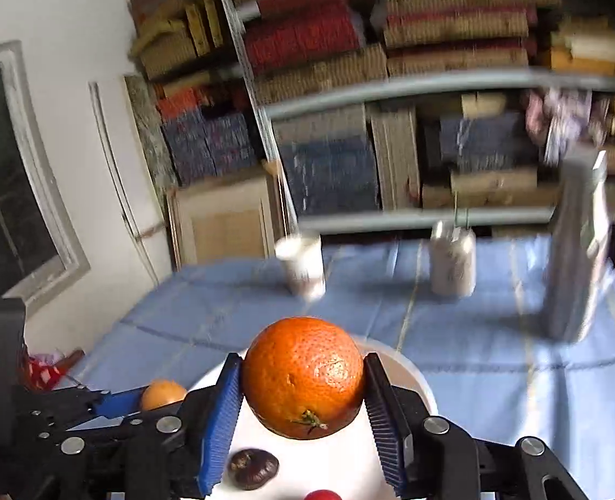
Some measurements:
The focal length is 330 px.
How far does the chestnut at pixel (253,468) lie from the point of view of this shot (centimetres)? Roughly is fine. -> Approx. 24 cm
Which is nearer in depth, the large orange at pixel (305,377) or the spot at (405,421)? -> The spot at (405,421)
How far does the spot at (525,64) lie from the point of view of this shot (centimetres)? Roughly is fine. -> Approx. 86 cm
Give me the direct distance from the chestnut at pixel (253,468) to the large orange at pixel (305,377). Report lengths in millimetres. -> Approx. 203 mm
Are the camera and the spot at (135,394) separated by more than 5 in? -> Yes
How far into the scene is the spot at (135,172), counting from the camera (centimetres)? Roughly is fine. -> Approx. 147 cm
